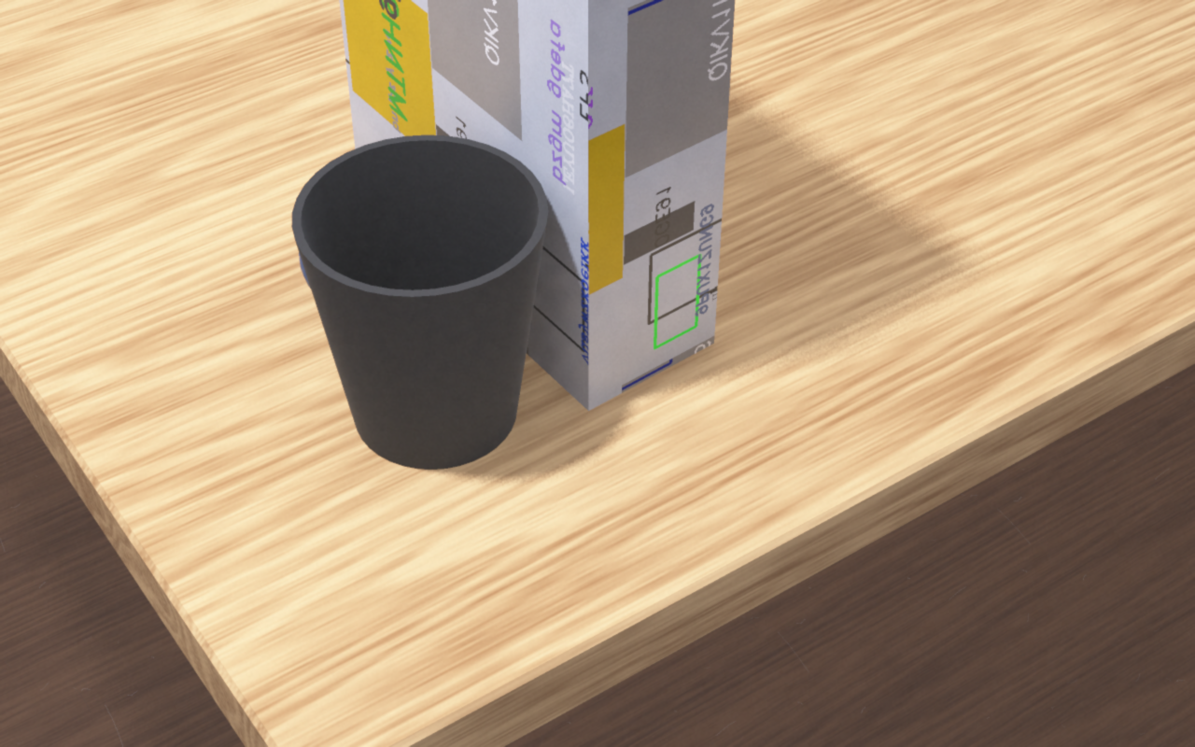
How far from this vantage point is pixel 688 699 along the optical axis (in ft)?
5.363

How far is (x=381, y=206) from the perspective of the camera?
0.643 meters

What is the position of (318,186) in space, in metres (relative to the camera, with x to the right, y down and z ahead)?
(-0.090, -0.061, 0.618)

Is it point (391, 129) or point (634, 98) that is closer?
point (634, 98)

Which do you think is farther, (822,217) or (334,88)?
(334,88)

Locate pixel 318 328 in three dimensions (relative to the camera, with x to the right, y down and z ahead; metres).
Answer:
(-0.102, -0.017, 0.698)

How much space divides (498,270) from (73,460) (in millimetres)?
177

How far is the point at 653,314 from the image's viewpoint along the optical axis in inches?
25.91

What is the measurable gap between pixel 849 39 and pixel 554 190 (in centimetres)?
26.4

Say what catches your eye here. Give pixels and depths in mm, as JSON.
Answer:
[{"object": "cup", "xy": [435, 343], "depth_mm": 595}]

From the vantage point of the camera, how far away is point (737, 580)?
0.623m

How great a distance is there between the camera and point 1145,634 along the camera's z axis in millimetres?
1687

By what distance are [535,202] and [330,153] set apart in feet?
0.610

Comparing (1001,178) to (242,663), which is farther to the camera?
(1001,178)

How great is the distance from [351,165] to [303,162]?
0.147 m

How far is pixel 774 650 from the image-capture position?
5.490ft

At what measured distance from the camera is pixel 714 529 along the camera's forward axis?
0.628 meters

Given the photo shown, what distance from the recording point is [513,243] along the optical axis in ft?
2.096
